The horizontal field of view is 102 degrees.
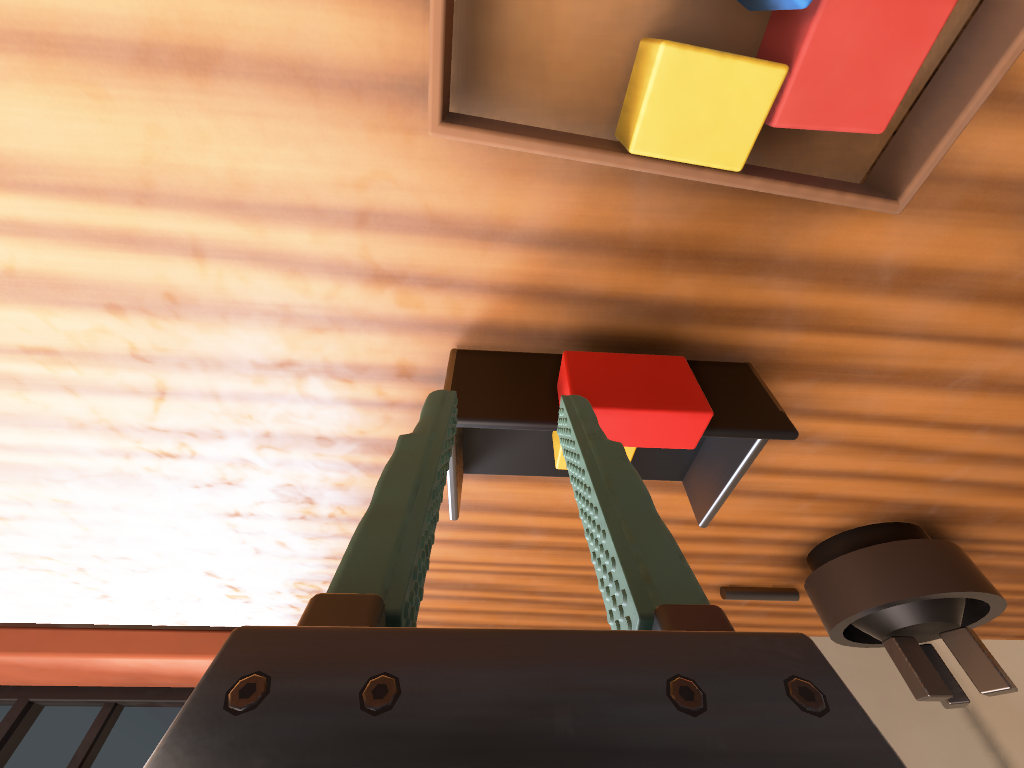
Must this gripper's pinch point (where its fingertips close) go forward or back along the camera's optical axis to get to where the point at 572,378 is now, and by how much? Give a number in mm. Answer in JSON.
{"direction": "forward", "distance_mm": 61}

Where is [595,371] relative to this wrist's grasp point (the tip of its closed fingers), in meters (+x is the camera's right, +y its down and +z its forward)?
(0.049, -0.018, 0.067)

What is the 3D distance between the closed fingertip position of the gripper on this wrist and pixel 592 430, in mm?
42

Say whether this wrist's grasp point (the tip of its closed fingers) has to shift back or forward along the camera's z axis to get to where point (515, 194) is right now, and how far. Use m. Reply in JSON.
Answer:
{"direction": "forward", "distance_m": 0.059}

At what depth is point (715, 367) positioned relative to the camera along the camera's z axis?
0.295 metres

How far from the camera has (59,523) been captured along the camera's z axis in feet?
1.464

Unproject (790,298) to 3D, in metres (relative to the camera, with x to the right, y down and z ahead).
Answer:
(0.181, -0.056, 0.270)

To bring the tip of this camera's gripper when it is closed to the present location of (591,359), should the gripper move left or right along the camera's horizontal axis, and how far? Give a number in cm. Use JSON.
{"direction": "right", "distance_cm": 4.8}

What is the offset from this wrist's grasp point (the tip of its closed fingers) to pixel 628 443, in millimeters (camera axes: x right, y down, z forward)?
(66, 22, 62)

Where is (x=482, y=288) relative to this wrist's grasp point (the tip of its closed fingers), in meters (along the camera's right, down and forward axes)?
(-0.017, -0.072, 0.096)

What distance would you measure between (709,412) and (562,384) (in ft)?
0.262

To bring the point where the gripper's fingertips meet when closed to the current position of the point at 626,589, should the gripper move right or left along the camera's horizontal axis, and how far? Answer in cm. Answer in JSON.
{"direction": "right", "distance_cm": 2.4}

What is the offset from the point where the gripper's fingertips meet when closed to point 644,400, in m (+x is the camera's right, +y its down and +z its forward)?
(0.072, -0.002, 0.051)

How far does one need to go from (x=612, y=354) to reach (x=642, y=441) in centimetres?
5.4

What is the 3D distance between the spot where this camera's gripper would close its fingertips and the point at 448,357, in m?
0.143

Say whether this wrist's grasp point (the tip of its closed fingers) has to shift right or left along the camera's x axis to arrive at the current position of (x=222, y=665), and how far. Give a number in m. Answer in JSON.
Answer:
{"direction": "left", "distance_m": 0.034}

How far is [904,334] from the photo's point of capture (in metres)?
0.289

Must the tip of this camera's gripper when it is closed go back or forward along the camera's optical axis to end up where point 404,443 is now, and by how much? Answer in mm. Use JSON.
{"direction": "back", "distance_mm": 45}

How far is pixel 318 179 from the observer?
221mm

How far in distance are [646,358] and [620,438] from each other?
0.053 metres
